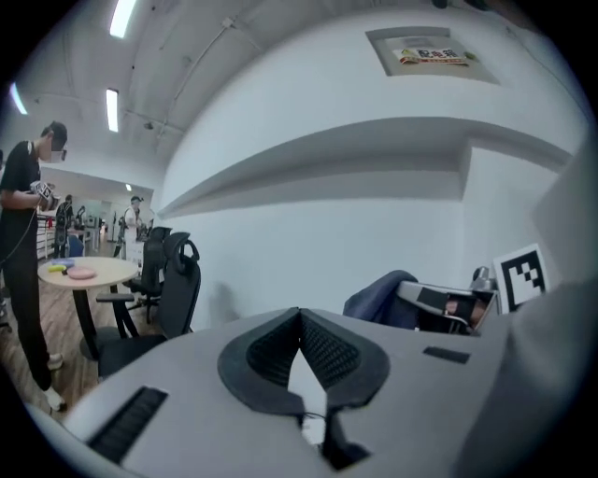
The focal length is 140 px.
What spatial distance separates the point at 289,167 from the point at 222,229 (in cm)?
62.1

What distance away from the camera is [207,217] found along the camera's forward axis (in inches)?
41.24

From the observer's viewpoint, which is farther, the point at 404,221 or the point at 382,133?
the point at 404,221

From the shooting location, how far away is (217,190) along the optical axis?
981mm

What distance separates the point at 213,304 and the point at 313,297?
0.848 metres

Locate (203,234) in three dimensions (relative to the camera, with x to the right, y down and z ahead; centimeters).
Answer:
(-81.5, -3.5, 107.5)

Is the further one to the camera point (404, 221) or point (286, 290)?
point (286, 290)

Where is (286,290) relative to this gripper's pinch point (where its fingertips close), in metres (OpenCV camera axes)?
(-0.059, 0.169, 0.469)

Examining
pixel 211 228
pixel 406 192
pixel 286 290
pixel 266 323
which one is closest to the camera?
pixel 266 323

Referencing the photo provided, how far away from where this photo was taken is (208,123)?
3.395 feet

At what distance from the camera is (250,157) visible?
521 mm

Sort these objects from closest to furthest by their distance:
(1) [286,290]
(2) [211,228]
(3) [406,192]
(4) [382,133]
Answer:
(4) [382,133] < (3) [406,192] < (1) [286,290] < (2) [211,228]

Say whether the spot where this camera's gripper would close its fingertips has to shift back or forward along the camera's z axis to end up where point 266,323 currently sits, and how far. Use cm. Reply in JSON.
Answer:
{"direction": "back", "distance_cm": 2.8}

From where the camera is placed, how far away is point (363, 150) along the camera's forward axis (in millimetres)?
386

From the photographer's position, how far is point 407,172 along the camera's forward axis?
14.28 inches

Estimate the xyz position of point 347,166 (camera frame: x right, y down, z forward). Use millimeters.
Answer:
(179, -267, 470)

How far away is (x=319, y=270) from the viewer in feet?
1.671

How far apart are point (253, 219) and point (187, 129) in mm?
2859

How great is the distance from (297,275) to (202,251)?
95.7cm

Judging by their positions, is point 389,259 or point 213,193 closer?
point 389,259

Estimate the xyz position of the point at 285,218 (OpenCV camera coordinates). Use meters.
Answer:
(-0.057, -0.088, 0.610)

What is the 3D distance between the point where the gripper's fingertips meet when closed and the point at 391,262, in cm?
38.9

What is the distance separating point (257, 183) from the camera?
2.407ft

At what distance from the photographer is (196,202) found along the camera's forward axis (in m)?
1.243

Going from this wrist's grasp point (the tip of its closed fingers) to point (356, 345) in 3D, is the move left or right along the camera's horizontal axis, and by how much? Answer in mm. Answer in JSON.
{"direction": "right", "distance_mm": 20}

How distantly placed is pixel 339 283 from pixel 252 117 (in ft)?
2.889

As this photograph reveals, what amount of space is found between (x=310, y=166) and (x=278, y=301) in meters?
0.601
